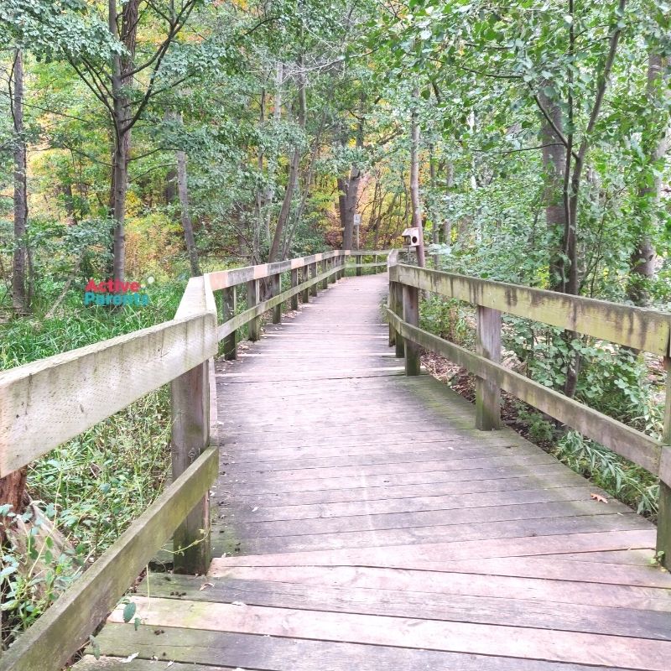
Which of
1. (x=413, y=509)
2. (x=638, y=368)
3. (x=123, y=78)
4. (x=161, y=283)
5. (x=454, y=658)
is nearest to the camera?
(x=454, y=658)

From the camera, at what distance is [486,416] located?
4.21 meters

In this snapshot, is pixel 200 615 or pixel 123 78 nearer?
pixel 200 615

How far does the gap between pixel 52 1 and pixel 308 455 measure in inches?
220

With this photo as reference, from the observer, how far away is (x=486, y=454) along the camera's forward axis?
12.4 ft

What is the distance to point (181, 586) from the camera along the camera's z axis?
2.30 m

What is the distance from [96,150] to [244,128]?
542 centimetres

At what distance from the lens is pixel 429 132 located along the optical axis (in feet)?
24.2

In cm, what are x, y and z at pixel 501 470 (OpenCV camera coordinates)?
(97, 80, 350)

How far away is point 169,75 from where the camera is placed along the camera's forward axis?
785cm

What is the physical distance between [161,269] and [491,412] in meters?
17.7

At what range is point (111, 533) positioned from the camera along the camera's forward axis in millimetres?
2916

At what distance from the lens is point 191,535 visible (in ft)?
7.86

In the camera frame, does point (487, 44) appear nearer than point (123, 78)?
Yes

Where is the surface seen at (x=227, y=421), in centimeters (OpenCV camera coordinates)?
(-84, 67, 464)

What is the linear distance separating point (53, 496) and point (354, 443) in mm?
1879

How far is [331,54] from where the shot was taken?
13.5 meters

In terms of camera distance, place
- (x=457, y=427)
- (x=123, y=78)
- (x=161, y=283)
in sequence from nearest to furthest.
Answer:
(x=457, y=427) < (x=123, y=78) < (x=161, y=283)

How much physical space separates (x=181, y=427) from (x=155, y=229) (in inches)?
818

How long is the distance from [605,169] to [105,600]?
4568 millimetres

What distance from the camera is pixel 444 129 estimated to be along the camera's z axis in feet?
18.5

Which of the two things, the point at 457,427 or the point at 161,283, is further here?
the point at 161,283

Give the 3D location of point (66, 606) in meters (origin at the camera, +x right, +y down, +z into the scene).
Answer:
(-0.61, 0.62, 1.36)
